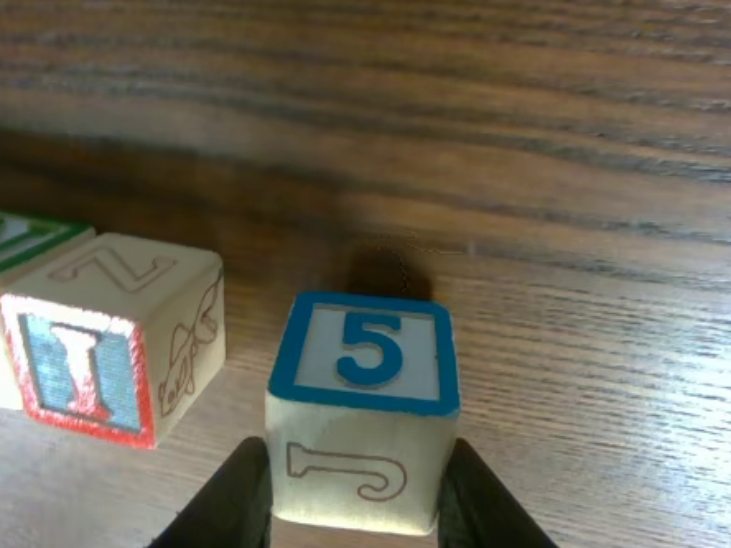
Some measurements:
Estimate the distance that separates the surface at (55, 227) and the surface at (155, 214). (in millimeters) Digits only.
=> 23
Is the separation between the surface at (651, 497) and the camera under 54 millimetres? (yes/no)
=> no
Tell me the distance between the camera and the surface at (428, 456). (in millimeters) Digits only.
=> 81
How far does the camera sit from the surface at (435, 415) in millimeters? Digits only.
=> 79
Please report the distance between the lens and the surface at (155, 214). (in millimeters) Digits only.
=> 115
what is distance of the surface at (55, 227) to the camera
(in millimeters) Digits only.
=> 115
How far is the surface at (336, 282) from where the picture was taken in millimeters? Digits only.
=> 112
